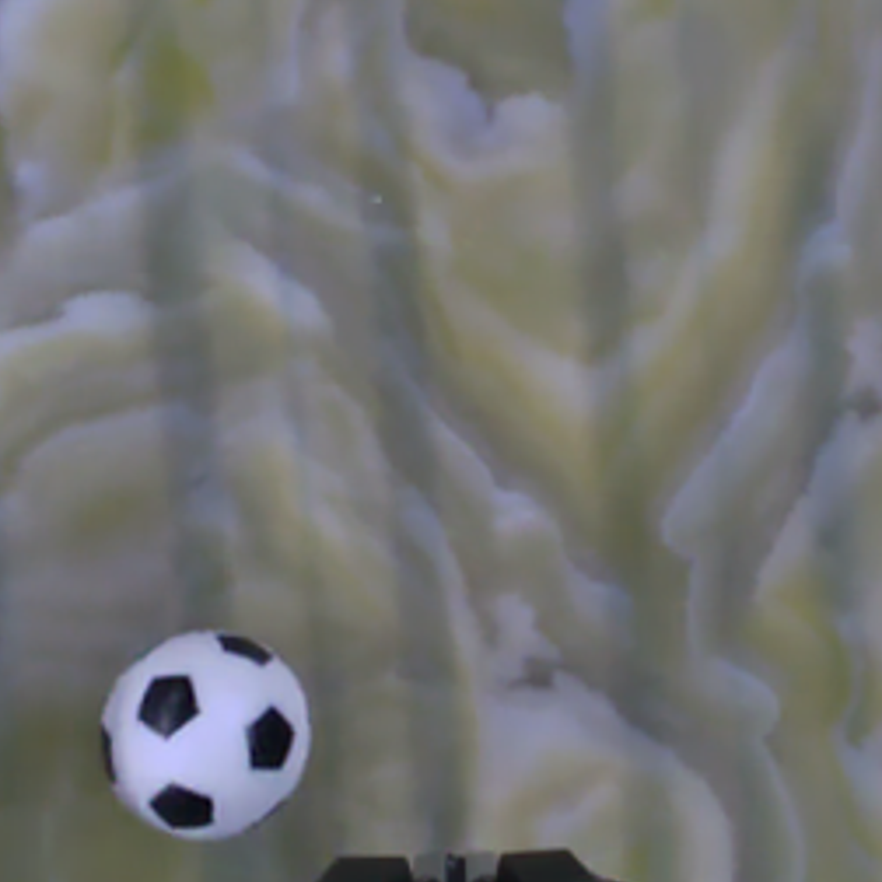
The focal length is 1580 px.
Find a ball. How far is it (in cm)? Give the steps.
Position in the image: (208, 715)
Edges: (103, 736), (309, 736)
Span in pixels = 309 - 103 = 206 px
Real span ≈ 3.4 cm
Depth = focal length * real span / span in pixels = 1580 * 3.4 / 206 = 26.1 cm
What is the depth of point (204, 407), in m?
0.291
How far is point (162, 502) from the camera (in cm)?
29.1
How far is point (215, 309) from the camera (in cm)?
29.1
